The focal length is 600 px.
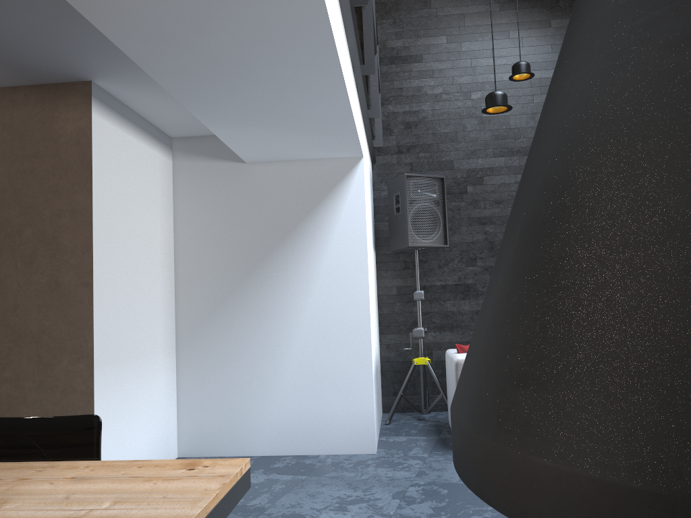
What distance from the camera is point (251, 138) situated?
399 cm

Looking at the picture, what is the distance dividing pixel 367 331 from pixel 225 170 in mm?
1674

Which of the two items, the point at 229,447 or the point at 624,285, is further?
the point at 229,447

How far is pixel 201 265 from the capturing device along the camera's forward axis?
15.3 ft

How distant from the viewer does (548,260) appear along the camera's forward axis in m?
0.80

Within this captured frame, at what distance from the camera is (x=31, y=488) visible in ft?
4.58

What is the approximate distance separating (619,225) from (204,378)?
425 centimetres

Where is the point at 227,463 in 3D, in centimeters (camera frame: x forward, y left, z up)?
(155, 30, -53)

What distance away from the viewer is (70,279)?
11.3ft

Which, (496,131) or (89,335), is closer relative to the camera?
(89,335)

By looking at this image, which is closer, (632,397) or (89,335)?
(632,397)

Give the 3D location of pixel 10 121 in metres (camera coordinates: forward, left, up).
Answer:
(3.54, 1.98, 0.81)

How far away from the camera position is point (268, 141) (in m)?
4.09

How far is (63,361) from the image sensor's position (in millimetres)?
3410

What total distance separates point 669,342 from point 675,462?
0.12m

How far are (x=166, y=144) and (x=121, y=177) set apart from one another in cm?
86

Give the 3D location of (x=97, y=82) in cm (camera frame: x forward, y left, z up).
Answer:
(355, 147, 104)

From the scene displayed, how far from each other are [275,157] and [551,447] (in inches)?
159

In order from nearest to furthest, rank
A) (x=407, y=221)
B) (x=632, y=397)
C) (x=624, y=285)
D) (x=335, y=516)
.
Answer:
(x=632, y=397) < (x=624, y=285) < (x=335, y=516) < (x=407, y=221)

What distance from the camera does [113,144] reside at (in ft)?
12.3

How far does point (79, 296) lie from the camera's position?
3429 mm

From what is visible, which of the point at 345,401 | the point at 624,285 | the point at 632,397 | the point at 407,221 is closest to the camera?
the point at 632,397

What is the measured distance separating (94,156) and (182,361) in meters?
1.80
